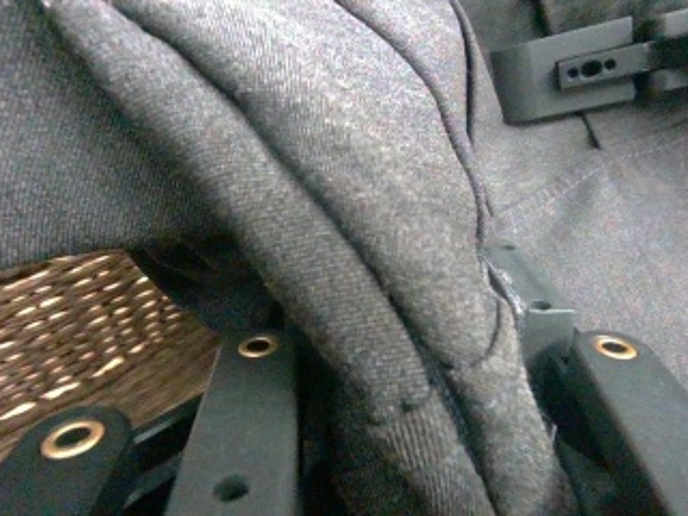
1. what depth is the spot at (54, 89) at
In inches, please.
It's 2.6 in away.
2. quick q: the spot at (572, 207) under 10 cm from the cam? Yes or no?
No
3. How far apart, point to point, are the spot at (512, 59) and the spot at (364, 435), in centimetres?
My estimate is 11.6 cm.
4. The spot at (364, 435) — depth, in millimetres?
Close to 65 mm.
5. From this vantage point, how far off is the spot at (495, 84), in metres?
Around 0.140 m.
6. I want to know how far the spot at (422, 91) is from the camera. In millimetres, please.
Roughly 73 mm.
